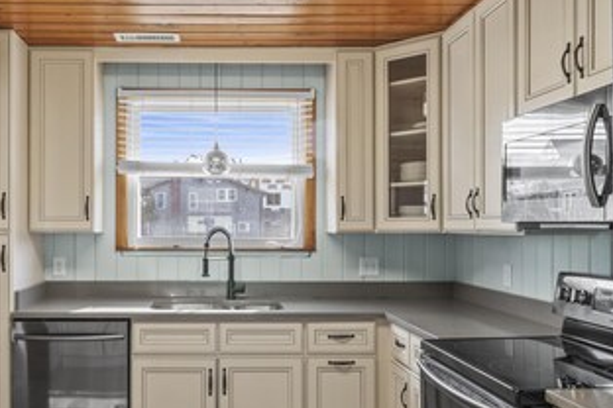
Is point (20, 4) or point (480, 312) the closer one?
point (20, 4)

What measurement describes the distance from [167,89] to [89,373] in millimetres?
1666

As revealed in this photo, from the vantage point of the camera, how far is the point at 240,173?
374 cm

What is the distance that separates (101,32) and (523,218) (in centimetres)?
221

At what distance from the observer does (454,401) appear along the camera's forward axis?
234 centimetres

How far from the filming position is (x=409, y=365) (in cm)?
323

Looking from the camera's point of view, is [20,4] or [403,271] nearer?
[20,4]

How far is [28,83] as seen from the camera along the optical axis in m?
3.68

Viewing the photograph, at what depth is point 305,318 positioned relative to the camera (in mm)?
3562

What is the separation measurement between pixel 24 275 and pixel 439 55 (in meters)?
2.35

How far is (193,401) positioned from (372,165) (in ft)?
5.04

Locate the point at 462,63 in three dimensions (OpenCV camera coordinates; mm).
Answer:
(683, -623, 3356)

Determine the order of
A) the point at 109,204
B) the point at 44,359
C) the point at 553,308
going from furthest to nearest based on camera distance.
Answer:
the point at 109,204, the point at 44,359, the point at 553,308

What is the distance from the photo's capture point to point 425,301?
412cm

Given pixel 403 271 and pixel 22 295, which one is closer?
pixel 22 295

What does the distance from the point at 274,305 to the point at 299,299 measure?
316 millimetres

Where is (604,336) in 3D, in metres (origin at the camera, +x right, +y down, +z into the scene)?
(0.95, 0.43, 2.47)

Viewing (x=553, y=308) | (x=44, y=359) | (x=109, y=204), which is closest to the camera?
(x=553, y=308)

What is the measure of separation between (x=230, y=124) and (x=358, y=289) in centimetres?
120

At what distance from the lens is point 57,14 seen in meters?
3.21

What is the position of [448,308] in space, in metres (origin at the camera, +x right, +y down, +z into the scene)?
(0.71, 0.54, 3.79)

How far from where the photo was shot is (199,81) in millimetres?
4145

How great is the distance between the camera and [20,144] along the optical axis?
3534mm
